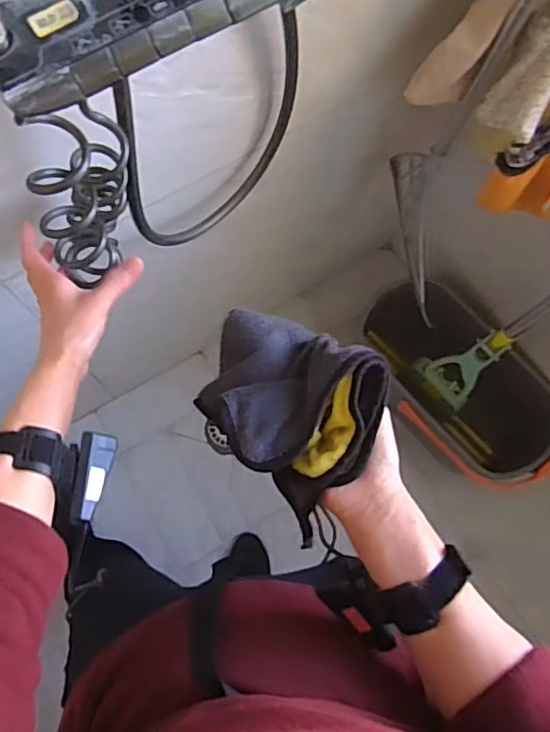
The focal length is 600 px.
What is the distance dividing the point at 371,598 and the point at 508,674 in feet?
0.317

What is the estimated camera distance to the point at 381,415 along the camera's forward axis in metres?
0.467

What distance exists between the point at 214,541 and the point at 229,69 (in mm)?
1015

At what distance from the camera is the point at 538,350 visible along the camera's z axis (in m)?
1.245

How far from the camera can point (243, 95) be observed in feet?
2.040

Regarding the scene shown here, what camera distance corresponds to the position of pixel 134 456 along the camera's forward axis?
1.367m

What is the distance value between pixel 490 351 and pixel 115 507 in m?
0.852

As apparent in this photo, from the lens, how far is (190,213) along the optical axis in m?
0.772

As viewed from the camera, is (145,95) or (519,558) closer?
(145,95)

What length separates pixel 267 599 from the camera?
527 millimetres

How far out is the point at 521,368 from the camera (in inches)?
50.86

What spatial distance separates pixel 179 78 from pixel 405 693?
0.534 metres

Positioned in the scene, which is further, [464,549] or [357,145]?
[464,549]

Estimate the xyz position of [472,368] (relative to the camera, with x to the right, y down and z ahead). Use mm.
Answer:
(352, -1, 1146)

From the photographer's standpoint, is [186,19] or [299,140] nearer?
[186,19]

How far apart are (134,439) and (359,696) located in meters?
0.997

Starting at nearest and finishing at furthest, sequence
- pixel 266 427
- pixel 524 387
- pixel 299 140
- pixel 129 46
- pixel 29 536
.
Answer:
pixel 129 46 → pixel 29 536 → pixel 266 427 → pixel 299 140 → pixel 524 387

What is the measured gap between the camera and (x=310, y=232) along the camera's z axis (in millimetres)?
1190

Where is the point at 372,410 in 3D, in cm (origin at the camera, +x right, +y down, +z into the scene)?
(6.9, 3.1, 46.2)

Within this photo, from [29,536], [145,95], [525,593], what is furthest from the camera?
[525,593]

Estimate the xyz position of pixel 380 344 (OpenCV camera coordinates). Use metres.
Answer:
(0.223, -0.052, 1.355)

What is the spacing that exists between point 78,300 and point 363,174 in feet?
2.064

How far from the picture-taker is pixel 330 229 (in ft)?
3.856
